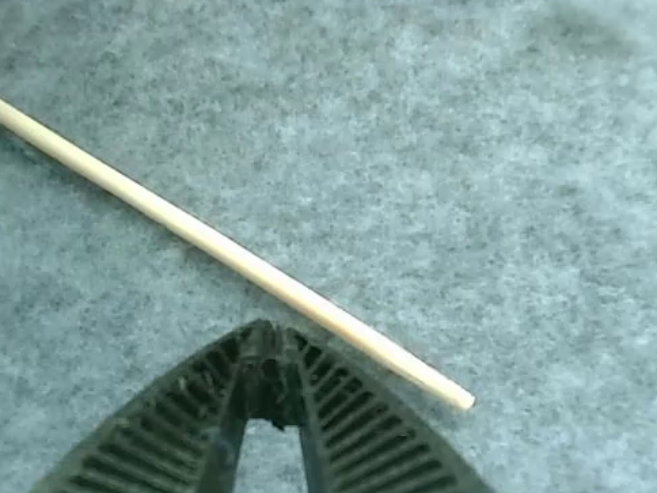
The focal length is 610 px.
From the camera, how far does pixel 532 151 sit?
0.521 feet

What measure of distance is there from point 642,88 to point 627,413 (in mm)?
83

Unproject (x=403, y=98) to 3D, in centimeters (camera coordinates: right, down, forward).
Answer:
(2.0, -4.0, 16.3)

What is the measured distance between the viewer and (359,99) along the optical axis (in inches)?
6.43

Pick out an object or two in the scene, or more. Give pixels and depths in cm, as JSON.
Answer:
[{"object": "single chopstick", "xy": [162, 212], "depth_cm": 15.4}]

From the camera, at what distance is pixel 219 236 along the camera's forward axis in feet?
0.502

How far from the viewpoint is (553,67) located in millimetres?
164

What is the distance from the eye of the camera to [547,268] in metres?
0.152

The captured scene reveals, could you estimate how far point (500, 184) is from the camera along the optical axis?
0.157 metres

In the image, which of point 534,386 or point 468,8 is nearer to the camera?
point 534,386

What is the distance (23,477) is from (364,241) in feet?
0.321

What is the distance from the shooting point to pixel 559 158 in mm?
158

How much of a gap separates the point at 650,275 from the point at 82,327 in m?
0.140

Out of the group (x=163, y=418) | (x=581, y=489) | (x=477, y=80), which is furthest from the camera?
(x=477, y=80)

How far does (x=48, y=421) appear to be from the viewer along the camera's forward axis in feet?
0.479

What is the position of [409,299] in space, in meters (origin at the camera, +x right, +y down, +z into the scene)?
(0.020, 0.013, 0.152)

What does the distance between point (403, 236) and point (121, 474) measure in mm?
91

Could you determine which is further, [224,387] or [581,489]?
[581,489]
